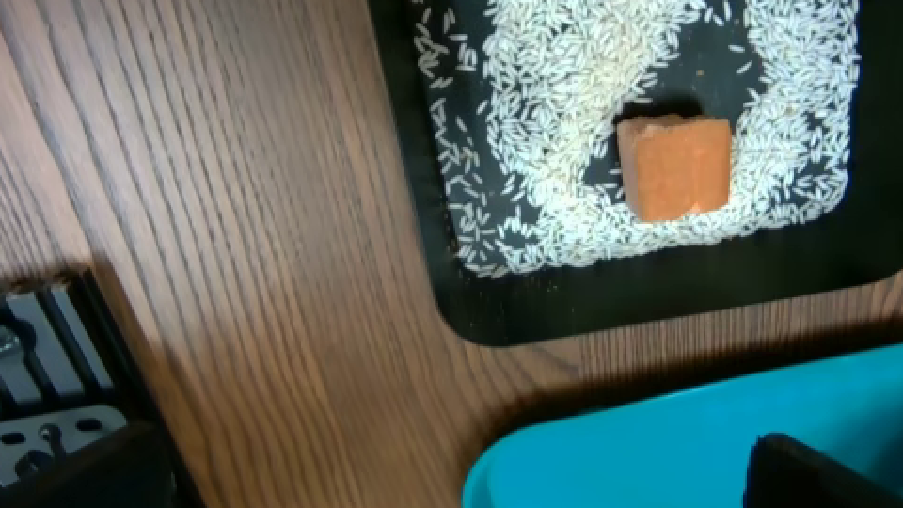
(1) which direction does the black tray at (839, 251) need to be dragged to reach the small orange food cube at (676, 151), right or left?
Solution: Left
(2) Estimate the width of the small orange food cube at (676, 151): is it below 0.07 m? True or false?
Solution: True
